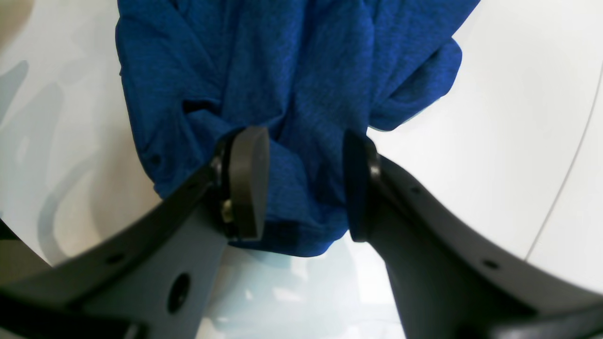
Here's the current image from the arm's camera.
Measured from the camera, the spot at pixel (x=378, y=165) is 0.086 m away.
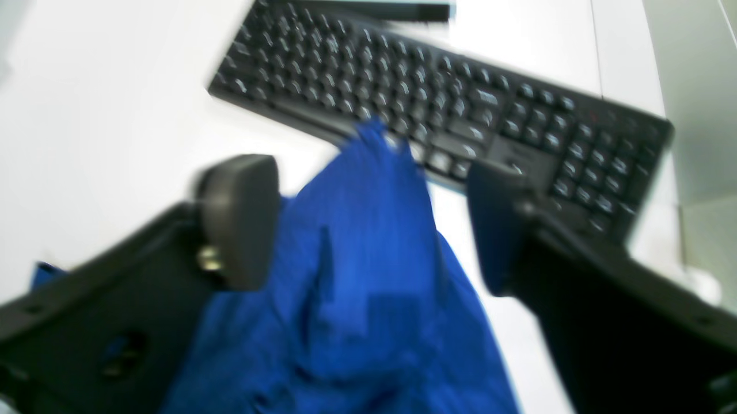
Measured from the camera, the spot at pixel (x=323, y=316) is 0.268 m away.
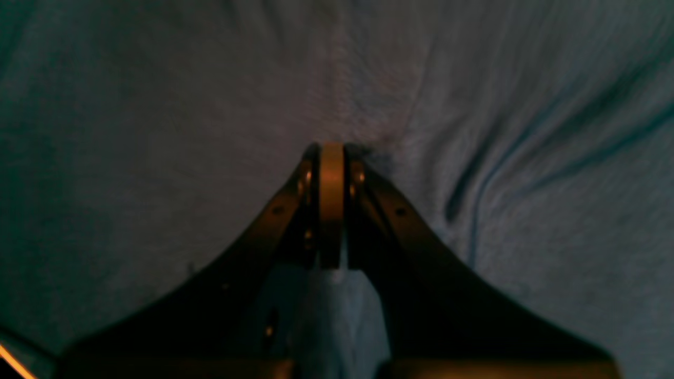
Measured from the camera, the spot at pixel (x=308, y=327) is 0.153 m away.
